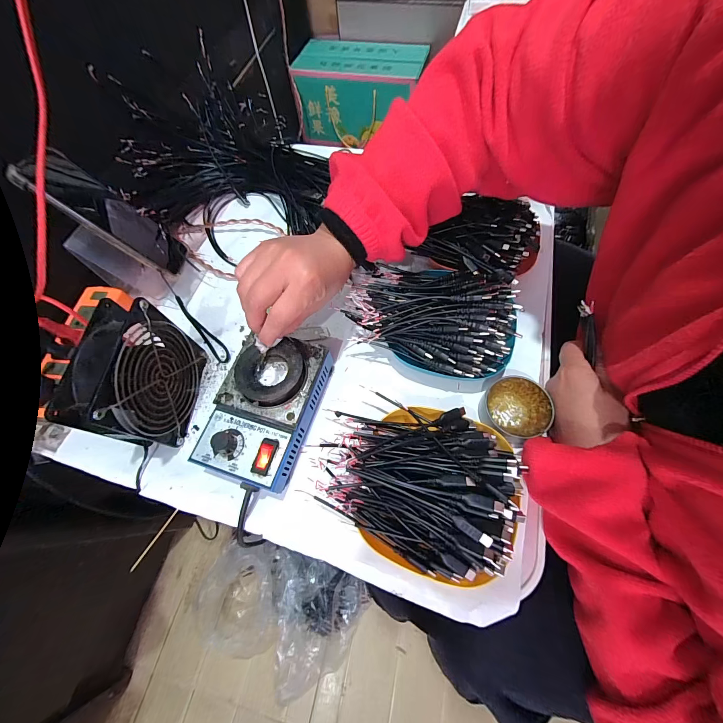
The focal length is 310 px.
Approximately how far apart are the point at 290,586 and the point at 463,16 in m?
1.264

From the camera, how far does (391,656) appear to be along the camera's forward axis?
0.662 metres

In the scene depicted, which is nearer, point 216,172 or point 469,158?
point 469,158

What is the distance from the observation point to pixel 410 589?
0.275m

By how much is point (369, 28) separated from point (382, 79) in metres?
0.175

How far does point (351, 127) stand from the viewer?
33.55 inches

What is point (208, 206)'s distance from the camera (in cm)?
50.4

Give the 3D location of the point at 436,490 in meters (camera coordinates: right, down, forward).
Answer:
(0.059, 0.102, 0.248)

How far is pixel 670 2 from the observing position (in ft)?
0.553

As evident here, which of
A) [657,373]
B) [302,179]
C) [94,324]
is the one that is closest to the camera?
[657,373]

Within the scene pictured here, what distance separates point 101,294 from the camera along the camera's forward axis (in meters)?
0.413

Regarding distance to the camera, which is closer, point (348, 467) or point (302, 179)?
point (348, 467)

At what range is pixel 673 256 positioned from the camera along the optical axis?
207 mm

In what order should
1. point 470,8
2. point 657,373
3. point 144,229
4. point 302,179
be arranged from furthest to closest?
1. point 470,8
2. point 302,179
3. point 144,229
4. point 657,373

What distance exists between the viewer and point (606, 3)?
19.6cm

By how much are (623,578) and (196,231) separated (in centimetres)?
62.9

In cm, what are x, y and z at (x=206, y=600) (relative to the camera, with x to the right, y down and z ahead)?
(-29.4, 45.4, 59.2)

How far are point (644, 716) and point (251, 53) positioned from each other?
40.56 inches

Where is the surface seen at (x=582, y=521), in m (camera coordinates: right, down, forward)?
(0.164, 0.119, 0.232)

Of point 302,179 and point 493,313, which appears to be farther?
point 302,179

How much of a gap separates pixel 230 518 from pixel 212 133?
601 mm

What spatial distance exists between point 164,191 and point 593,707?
73.7cm

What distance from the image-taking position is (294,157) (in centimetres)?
48.5
